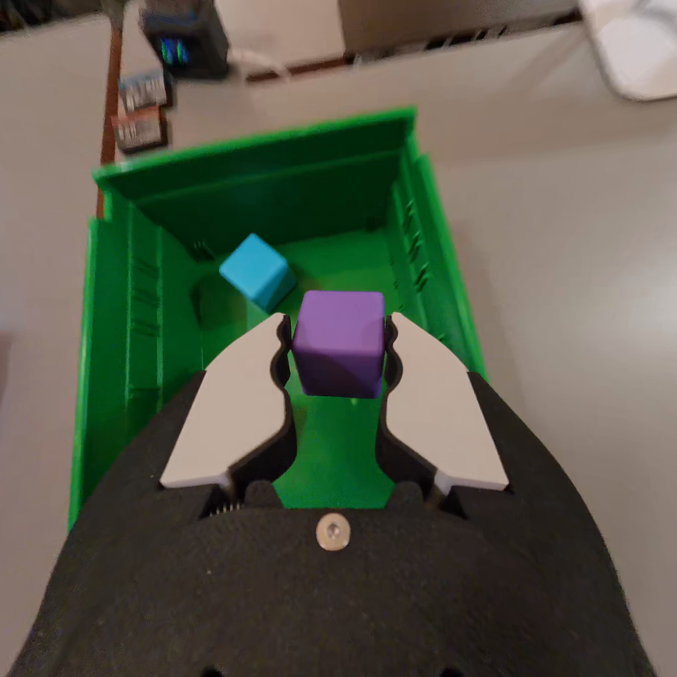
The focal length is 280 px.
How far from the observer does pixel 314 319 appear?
0.437 ft

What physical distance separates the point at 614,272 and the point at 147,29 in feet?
1.653

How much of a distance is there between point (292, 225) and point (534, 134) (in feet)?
0.842

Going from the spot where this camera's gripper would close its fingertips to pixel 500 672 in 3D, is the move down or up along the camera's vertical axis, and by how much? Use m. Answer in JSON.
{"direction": "down", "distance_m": 0.052}

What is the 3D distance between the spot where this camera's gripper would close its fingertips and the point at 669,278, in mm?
301

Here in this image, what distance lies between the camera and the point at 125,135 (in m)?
0.309

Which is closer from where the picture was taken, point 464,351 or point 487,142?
point 464,351

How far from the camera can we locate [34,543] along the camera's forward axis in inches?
9.48

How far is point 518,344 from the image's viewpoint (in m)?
0.241

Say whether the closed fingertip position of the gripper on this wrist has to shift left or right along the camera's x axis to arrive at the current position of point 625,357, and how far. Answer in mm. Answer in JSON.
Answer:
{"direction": "right", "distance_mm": 235}

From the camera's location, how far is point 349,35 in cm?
32.7

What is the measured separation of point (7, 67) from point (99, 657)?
25.65 inches

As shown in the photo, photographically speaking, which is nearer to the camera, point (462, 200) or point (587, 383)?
point (587, 383)

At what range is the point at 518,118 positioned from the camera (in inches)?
11.26

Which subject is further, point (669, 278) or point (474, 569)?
point (669, 278)

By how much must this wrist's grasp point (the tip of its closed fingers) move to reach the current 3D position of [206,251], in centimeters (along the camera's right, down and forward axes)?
(-12.2, -7.2, 12.1)

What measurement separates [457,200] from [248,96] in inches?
10.33

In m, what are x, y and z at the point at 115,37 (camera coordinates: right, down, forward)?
(-0.290, -0.391, 0.369)

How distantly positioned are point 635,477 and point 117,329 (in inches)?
14.94

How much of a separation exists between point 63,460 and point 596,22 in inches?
26.64

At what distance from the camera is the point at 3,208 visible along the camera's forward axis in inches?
12.68

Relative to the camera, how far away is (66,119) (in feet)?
1.123

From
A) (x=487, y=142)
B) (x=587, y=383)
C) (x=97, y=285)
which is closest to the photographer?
(x=97, y=285)

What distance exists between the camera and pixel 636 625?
193 millimetres

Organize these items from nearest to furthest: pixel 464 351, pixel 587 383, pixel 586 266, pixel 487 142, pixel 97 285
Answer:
1. pixel 464 351
2. pixel 97 285
3. pixel 587 383
4. pixel 586 266
5. pixel 487 142

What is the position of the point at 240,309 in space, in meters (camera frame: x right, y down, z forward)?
(-0.092, -0.027, 0.265)

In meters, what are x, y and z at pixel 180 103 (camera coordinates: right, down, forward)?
(-0.182, -0.271, 0.327)
